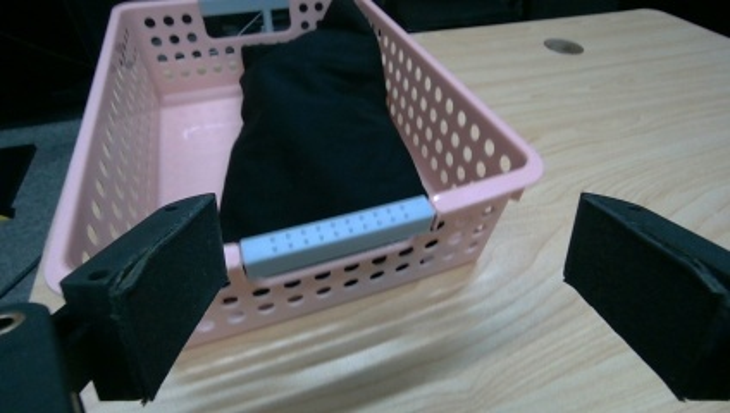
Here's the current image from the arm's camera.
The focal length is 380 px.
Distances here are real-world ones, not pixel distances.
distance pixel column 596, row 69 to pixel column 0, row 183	154.6 cm
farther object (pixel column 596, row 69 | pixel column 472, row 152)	pixel column 596, row 69
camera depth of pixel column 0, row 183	112.9 cm
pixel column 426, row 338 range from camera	20.3 cm
